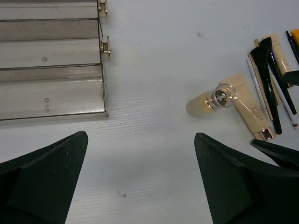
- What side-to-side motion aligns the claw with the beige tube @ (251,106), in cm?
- right 21cm
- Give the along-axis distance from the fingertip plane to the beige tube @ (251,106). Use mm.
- 156mm
